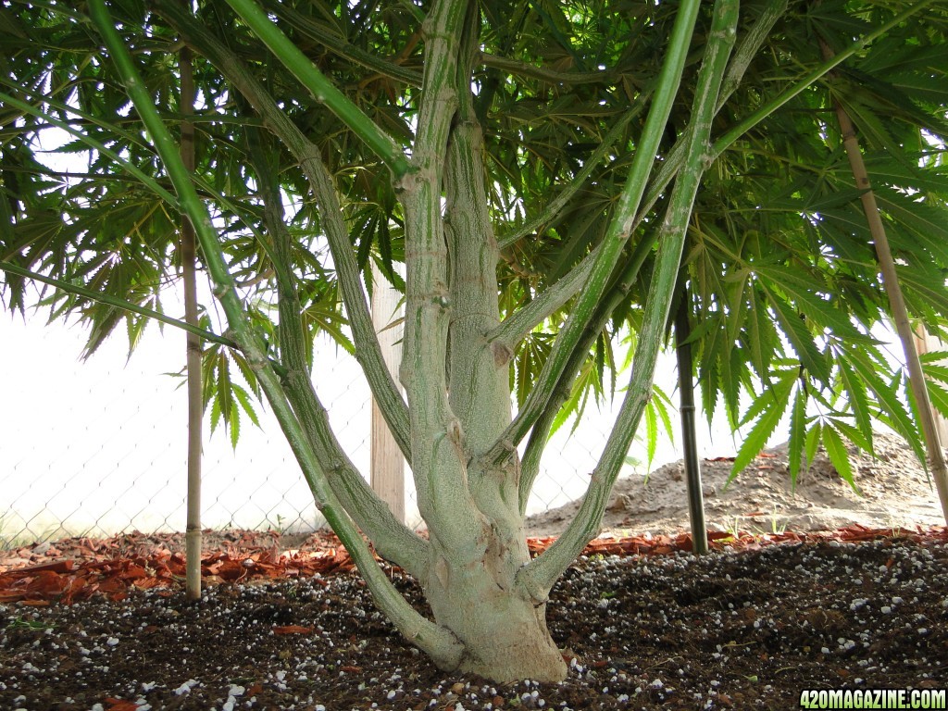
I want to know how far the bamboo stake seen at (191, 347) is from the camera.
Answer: ~81.9 centimeters
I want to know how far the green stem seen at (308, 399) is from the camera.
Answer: ~72.8 centimeters
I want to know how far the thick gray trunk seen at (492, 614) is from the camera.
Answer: ~65.0 centimeters
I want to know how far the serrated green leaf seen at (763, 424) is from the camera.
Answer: ~86.1 centimeters
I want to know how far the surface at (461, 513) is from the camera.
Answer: ~64.6 centimeters
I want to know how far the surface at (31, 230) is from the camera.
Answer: ~85.9 centimeters
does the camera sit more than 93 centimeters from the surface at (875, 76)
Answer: Nope
